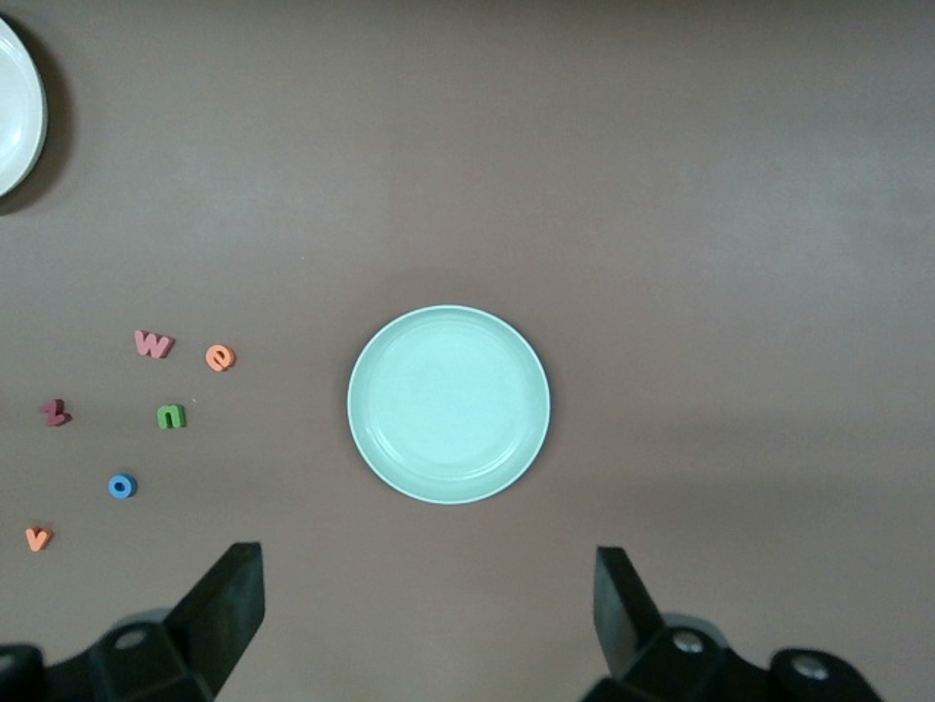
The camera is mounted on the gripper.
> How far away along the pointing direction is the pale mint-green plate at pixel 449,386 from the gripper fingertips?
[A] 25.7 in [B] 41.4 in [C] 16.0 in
C
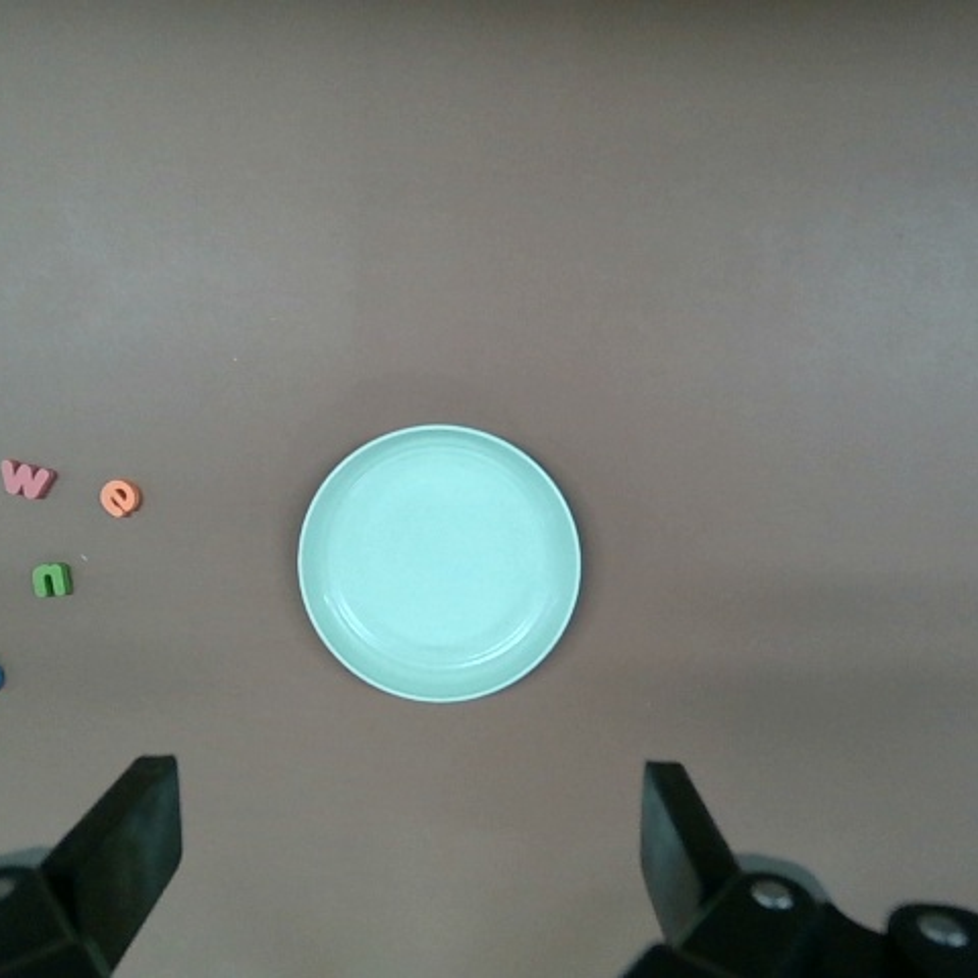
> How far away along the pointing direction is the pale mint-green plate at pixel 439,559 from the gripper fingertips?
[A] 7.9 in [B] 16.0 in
B
